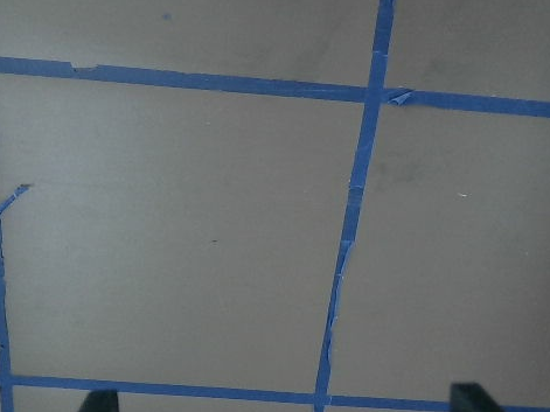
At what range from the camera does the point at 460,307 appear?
1.338 ft

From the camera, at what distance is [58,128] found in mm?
339

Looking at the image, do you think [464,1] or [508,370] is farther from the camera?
[508,370]

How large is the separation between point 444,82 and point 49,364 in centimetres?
34.4

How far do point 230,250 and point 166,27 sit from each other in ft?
0.503

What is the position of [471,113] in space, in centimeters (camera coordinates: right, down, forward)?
(12.6, -5.9, 35.7)

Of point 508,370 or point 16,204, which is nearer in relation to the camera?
point 16,204

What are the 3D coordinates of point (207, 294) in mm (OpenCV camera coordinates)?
(-49, 64, 389)

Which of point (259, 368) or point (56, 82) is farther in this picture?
point (259, 368)

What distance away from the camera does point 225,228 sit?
37.2 centimetres

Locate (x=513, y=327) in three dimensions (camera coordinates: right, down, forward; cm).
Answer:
(17.7, 9.1, 41.7)

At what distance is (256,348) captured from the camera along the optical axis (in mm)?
408

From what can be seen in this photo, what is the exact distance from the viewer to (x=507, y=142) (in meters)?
0.366

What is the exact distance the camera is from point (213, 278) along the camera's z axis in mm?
385

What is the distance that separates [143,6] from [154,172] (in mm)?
103

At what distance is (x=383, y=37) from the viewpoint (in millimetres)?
336

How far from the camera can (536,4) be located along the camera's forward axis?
33.6 cm

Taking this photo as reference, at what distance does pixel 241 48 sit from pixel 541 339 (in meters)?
0.310

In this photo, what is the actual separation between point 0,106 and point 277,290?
0.729 ft

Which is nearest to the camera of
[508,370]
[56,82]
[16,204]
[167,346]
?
[56,82]

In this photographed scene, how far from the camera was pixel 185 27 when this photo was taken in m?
0.324

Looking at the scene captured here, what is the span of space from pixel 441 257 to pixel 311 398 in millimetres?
150

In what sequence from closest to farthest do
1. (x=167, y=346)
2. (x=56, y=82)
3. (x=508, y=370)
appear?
(x=56, y=82)
(x=167, y=346)
(x=508, y=370)
